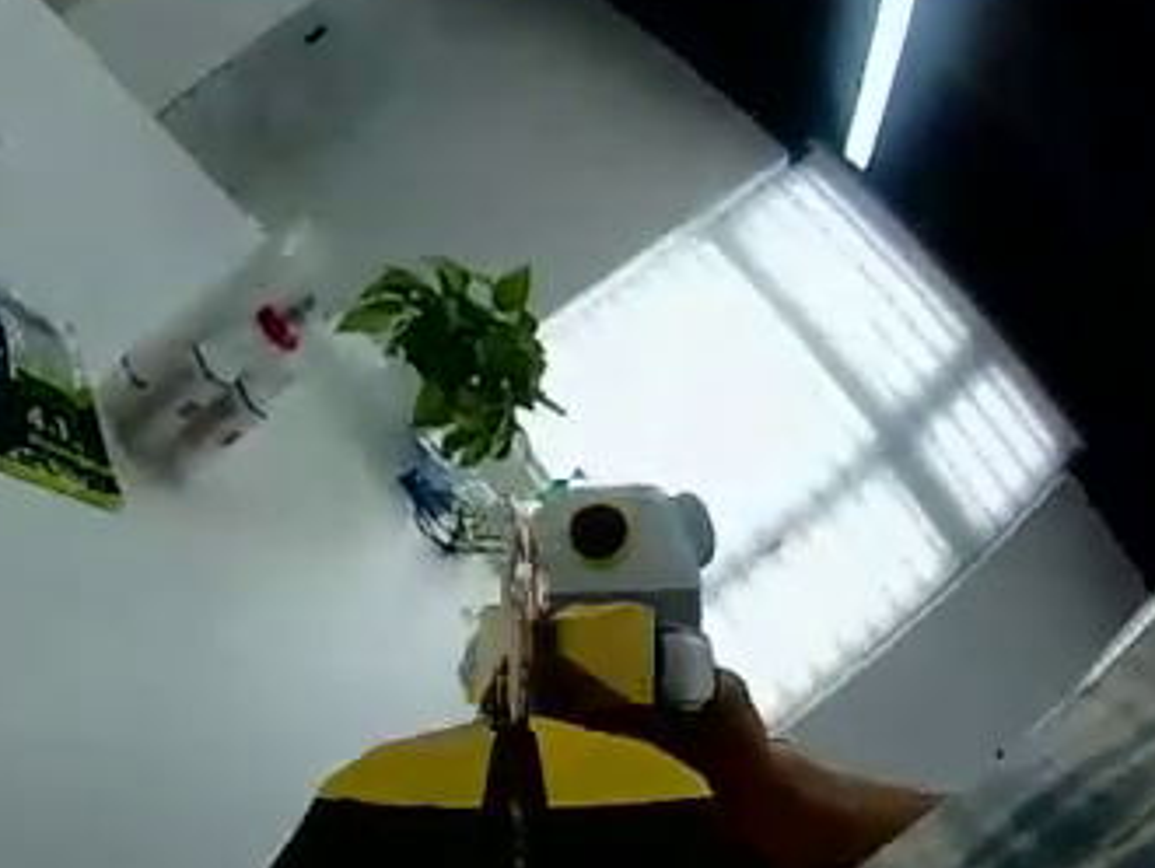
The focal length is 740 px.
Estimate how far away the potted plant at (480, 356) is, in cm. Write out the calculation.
Physical size ~ 31.5 cm
Opposite edges: (414, 271), (523, 412)
Size in the image = sqrt((523 - 414)**2 + (412 - 271)**2) = 178 px
Depth = focal length * physical size / size in the image = 740 * 31.5 / 178 = 131.0 cm
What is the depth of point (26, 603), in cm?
26.8
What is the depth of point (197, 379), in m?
0.444
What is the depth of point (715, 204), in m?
2.895
